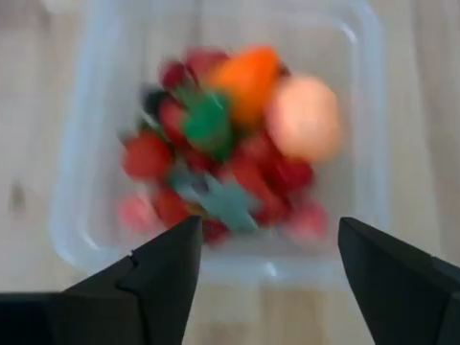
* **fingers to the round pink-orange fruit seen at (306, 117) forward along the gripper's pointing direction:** 7 centimeters
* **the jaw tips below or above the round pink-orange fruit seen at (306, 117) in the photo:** Below
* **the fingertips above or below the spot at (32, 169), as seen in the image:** Below
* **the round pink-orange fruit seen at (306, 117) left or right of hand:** Right
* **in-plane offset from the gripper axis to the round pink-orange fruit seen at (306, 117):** 2 centimeters to the right; 3 centimeters up
